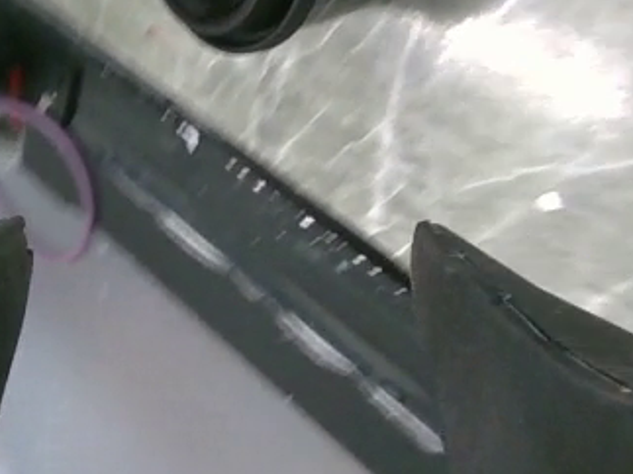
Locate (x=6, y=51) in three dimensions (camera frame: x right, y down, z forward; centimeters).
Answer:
(-23.6, -14.0, 55.7)

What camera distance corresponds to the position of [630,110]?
0.323 m

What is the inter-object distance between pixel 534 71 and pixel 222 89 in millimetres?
191

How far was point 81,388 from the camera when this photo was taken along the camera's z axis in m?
0.641

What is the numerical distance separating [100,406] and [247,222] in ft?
0.827

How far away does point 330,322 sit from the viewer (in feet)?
1.480

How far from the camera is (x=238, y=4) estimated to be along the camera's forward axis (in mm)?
286

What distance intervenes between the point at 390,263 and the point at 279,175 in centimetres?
8.3

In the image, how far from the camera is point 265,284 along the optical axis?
47.4cm

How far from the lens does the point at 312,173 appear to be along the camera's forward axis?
1.418ft

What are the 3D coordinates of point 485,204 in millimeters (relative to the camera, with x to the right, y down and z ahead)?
(79, -16, 375)

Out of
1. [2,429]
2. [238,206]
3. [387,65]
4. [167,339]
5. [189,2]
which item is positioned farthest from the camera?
[2,429]

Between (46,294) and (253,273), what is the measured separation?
247 mm

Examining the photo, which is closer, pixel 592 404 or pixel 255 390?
pixel 592 404

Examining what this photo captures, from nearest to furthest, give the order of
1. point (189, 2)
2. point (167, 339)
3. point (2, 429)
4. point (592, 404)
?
1. point (592, 404)
2. point (189, 2)
3. point (167, 339)
4. point (2, 429)

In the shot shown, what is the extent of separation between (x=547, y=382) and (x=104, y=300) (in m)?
0.532

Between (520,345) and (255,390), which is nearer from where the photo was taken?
(520,345)

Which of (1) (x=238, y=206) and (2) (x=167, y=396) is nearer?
(1) (x=238, y=206)

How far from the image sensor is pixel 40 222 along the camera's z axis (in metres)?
0.611

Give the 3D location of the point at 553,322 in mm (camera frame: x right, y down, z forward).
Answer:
(29, 10, 99)

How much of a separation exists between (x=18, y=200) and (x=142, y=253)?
0.157 metres

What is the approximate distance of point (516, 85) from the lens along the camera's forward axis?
1.141 ft

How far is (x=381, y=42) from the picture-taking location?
381mm
